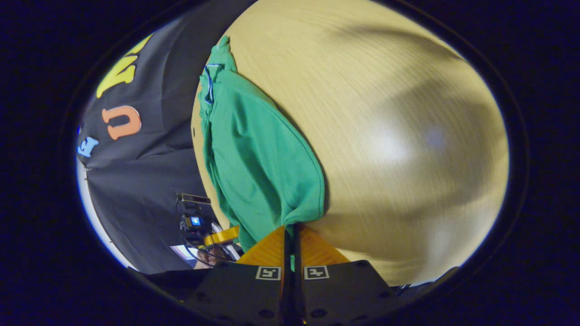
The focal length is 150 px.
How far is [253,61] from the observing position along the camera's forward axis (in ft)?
0.457

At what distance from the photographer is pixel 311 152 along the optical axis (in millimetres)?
110

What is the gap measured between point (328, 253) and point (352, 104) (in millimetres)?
113

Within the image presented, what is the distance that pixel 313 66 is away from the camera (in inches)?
3.46

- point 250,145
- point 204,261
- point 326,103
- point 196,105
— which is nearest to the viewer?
point 326,103

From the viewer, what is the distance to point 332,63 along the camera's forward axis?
77mm

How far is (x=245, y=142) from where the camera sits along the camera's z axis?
0.175 metres

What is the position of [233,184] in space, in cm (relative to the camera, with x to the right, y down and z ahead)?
(-10.4, 3.8, 24.7)

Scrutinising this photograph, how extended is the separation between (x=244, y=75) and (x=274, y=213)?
21.4 cm

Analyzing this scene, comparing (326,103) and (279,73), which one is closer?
(326,103)

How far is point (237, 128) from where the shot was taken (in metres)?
0.178

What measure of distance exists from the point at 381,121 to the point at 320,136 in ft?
0.153

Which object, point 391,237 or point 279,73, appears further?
point 279,73

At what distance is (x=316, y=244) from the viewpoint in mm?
97

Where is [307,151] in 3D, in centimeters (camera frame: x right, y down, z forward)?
(1.3, -1.4, 11.1)

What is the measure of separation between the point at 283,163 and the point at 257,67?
0.140 metres

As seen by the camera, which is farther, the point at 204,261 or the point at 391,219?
the point at 204,261

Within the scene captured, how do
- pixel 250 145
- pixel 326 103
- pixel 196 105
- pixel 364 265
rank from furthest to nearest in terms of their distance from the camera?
pixel 196 105 > pixel 250 145 > pixel 326 103 > pixel 364 265

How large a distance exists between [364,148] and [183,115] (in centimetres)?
90.5

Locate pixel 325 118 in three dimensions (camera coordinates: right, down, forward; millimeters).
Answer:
(25, -39, 97)

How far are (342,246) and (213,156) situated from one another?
329mm

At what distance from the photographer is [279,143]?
0.129 meters

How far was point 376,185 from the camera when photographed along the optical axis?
0.081 meters
